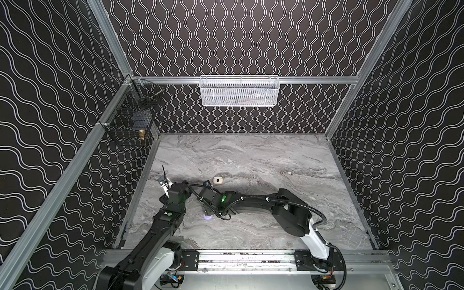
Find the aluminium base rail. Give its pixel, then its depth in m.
(208, 261), 0.773 m
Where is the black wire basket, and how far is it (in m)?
(129, 118), 0.952 m
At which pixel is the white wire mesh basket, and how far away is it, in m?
(254, 92), 0.967 m
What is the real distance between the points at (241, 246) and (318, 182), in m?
0.543
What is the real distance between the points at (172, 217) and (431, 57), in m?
1.020
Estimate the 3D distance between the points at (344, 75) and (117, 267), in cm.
121.3
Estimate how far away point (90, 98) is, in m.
0.685
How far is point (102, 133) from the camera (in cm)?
71.3
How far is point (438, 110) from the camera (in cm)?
56.9
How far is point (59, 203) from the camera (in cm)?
53.2
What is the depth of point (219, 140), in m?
1.199
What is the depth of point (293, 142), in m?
1.184
